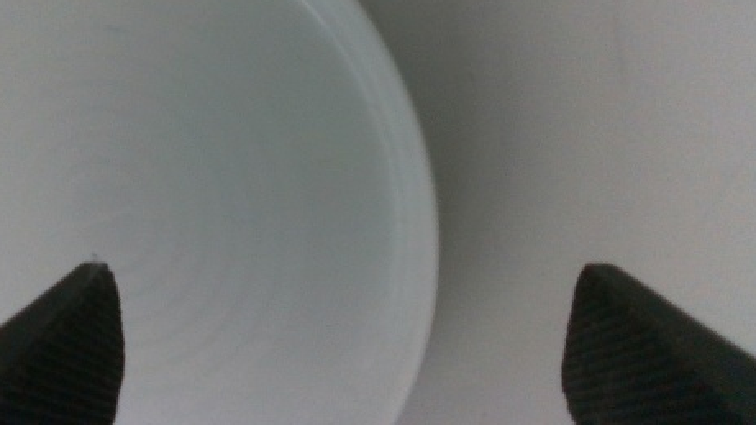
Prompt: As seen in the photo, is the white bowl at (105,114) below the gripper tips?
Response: no

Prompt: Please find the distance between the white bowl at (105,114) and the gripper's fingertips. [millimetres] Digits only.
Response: 103

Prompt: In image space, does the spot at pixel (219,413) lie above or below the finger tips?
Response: below

